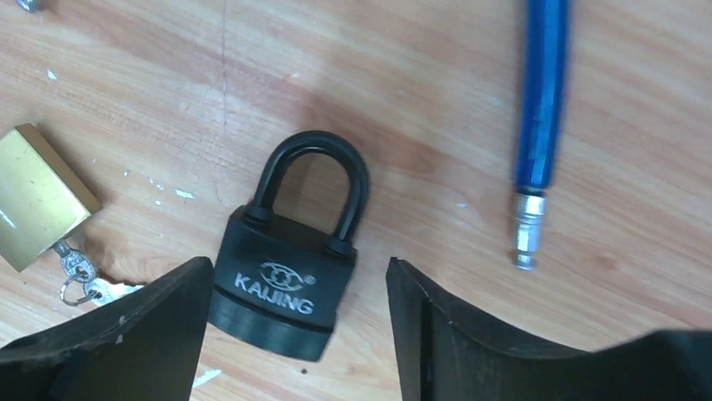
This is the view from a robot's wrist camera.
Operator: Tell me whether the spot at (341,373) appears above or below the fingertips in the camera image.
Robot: below
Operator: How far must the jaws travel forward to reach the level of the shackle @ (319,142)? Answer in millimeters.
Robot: 34 millimeters
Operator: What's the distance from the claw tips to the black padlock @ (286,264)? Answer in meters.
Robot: 0.004 meters
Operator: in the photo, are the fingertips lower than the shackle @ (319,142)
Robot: yes
